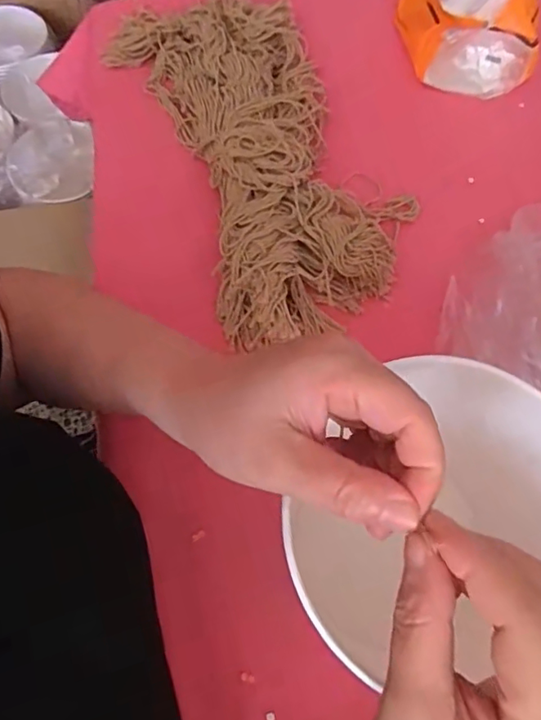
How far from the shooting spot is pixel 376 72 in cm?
56.5

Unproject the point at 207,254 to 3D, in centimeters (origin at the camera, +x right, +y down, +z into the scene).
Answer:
(-9.5, -15.8, 81.4)

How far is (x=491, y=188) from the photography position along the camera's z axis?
509 millimetres

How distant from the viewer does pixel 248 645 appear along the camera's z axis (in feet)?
1.145

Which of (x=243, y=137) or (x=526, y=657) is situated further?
(x=243, y=137)

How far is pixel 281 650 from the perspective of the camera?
34.6cm

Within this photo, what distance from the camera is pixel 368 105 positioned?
0.566 m

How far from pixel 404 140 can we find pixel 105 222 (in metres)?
0.426

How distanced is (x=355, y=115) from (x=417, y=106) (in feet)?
0.206

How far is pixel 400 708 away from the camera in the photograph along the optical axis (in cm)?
17.3

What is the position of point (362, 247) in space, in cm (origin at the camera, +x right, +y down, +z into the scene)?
(7.2, -8.8, 42.5)

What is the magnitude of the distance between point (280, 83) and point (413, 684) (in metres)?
0.501

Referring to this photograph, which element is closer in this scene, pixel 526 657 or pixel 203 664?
pixel 526 657

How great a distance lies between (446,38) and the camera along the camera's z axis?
21.12 inches

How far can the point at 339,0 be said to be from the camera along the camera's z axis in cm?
56.9

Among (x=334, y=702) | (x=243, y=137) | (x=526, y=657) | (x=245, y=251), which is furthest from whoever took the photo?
(x=243, y=137)

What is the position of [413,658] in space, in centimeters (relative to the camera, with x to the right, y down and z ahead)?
(4.6, 9.6, 17.4)

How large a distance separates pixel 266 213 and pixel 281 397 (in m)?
0.254

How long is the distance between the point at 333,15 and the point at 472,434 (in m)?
0.478

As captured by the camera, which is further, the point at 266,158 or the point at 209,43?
the point at 209,43

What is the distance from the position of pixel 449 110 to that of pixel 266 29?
0.201 m

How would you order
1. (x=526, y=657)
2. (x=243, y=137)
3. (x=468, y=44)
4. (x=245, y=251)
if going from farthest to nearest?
(x=468, y=44) → (x=243, y=137) → (x=245, y=251) → (x=526, y=657)

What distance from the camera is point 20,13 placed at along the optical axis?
3.303 ft
